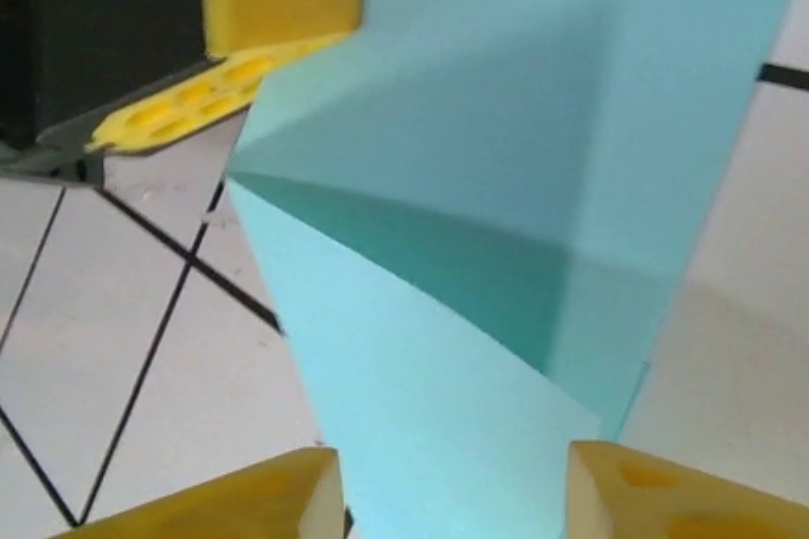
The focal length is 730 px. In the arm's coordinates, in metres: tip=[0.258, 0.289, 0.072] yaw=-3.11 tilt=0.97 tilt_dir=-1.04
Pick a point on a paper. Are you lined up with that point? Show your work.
Paper: pixel (475, 189)
Where the gripper would land if lowered straight down: (636, 478)
Offset right in the picture ~ -0.032 m
Offset up in the picture ~ 0.066 m
Picture right, in the arm's axes = (cos(yaw), sin(yaw)) = (cos(-3.11), sin(-3.11)) = (-1.000, -0.032)
Picture up, in the arm's axes = (-sin(yaw), cos(yaw)) = (0.032, -1.000)
Move = offset right * picture right + offset up * picture up = -0.032 * (-1.000, -0.032) + 0.066 * (0.032, -1.000) = (0.034, -0.065) m
Target = tip + move = (0.258, 0.289) + (0.034, -0.065) = (0.292, 0.224) m
Distance to move = sqrt(0.034**2 + (-0.065)**2) = 0.073 m
Lined up (within 0.02 m)? 0.073 >= 0.02, so no
